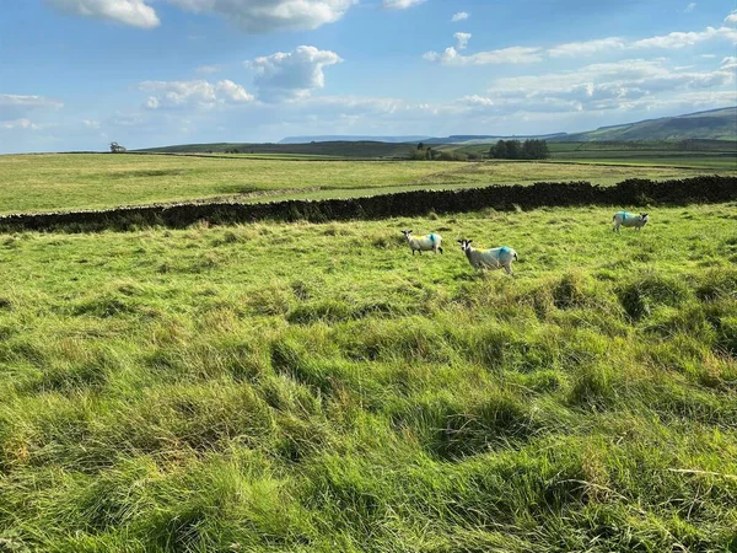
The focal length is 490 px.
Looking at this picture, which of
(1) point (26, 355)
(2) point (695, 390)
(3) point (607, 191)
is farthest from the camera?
(3) point (607, 191)

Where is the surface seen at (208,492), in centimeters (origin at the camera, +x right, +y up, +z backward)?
(-96, -129, -295)

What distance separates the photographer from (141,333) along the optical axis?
6883mm

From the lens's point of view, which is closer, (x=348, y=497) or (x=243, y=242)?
(x=348, y=497)

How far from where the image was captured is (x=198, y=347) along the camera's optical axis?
221 inches

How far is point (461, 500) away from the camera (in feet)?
9.27

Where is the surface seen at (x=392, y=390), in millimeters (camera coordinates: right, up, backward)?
(209, -990, -4309)

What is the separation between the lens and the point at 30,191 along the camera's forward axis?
4722 centimetres

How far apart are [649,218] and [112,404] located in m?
25.3

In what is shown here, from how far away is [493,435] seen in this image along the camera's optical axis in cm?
354

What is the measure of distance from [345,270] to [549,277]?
6037 millimetres

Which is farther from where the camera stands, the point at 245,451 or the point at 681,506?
the point at 245,451

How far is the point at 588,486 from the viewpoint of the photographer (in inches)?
109

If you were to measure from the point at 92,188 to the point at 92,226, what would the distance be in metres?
27.7

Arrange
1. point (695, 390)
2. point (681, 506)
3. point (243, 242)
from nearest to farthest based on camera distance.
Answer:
point (681, 506)
point (695, 390)
point (243, 242)

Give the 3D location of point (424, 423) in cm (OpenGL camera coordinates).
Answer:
(41, -109, -366)

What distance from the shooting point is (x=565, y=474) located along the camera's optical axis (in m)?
2.91

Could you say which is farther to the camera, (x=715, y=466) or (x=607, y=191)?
(x=607, y=191)

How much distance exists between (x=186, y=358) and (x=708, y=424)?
468 centimetres

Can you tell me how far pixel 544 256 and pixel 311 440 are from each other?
1229cm

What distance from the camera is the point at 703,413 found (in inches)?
141

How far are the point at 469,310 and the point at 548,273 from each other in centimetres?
474

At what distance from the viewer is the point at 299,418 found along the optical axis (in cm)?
391
